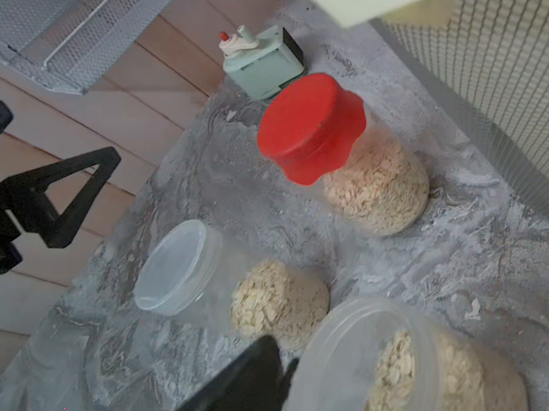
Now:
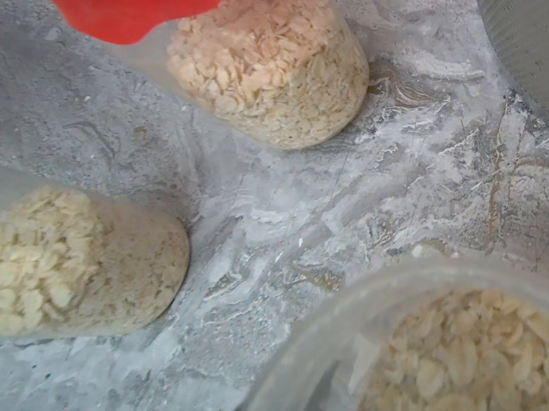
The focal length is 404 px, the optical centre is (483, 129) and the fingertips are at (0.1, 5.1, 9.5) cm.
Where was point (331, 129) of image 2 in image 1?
[405, 222]
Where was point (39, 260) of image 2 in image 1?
[262, 296]
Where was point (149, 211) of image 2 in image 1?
[310, 275]
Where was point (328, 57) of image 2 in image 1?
[400, 180]
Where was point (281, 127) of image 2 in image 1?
[376, 222]
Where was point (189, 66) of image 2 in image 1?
[332, 191]
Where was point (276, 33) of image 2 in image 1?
[374, 169]
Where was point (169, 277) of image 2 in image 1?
[318, 314]
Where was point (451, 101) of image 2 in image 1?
[478, 200]
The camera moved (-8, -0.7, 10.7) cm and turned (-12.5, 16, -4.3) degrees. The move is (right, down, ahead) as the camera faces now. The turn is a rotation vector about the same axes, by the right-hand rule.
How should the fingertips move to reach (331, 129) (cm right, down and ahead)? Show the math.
Same point in image 1: (405, 222)
Lens distortion: small
With the camera's turn undone = (405, 222) rotated by (12.5, -16, 4.3) degrees = (277, 126)
Shift in x = 277 - 331 = -54 px
Pixels from centre = 277 - 483 = -206 px
Depth = (focal length × move right - pixels from centre × move ahead) / shift = (404 × (-8) - (-206) × 10.7) / (-54) = (-3232 - (-2204.2)) / (-54) = -1027.8 / (-54) = 19.0 cm
Right of the camera = (x - centre x) × depth / focal length = (331 - 483) × 19.0 / 404 = -7.1 cm
Down from the camera = (y - centre y) × depth / focal length = (129 - 129) × 19.0 / 404 = 0.0 cm
Offset = (right, down, depth) - fingertips = (-7.1, 0.0, 19.0) - (0.1, 5.1, 9.5) = (-7.2, -5.1, 9.5) cm
Is that point where the fingertips would close? no
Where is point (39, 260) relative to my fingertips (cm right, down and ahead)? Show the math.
Same point in image 1: (262, 296)
Lens distortion: small, but non-square pixels can throw off triangulation
Depth by eye ≈ 14.5 cm
Right of the camera ≈ -16.0 cm
Down from the camera ≈ 4.4 cm
Offset = (right, down, depth) - fingertips = (-16.0, 4.4, 14.5) - (0.1, 5.1, 9.5) = (-16.1, -0.7, 5.0) cm
Is that point where the fingertips would close? no
